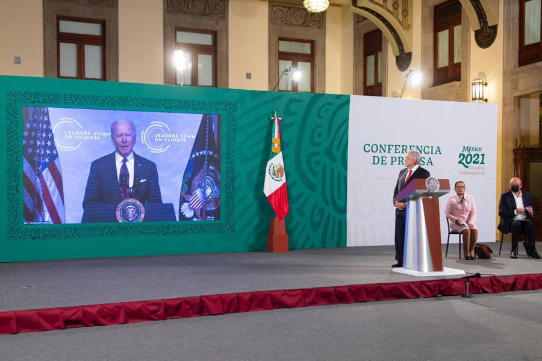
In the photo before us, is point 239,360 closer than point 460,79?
Yes

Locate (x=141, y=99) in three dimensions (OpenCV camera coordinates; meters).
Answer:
(-1.73, -1.08, 8.06)

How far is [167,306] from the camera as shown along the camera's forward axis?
477 cm

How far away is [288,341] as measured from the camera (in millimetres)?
4039

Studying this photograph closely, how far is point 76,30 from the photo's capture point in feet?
41.4

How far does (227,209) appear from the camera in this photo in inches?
334

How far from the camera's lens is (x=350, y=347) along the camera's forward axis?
387cm

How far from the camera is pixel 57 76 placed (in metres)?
12.5

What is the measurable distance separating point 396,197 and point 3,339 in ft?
13.4

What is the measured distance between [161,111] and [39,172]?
69.1 inches

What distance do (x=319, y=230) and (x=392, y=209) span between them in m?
1.27

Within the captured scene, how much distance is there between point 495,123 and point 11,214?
754 cm

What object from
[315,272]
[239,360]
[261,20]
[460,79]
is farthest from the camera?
[261,20]

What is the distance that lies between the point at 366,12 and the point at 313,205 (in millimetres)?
6028

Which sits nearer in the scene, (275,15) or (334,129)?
(334,129)

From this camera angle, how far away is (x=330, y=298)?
5340 millimetres

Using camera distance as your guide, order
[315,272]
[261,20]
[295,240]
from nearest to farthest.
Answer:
[315,272], [295,240], [261,20]

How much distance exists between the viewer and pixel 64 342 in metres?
4.04

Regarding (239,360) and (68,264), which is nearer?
(239,360)

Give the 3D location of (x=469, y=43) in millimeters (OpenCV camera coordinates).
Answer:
(3662, -2534, 11117)

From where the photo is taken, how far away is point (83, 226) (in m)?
7.79

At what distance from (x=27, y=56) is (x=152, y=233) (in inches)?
243

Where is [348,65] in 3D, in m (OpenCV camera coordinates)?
(1.86, -2.75, 14.46)
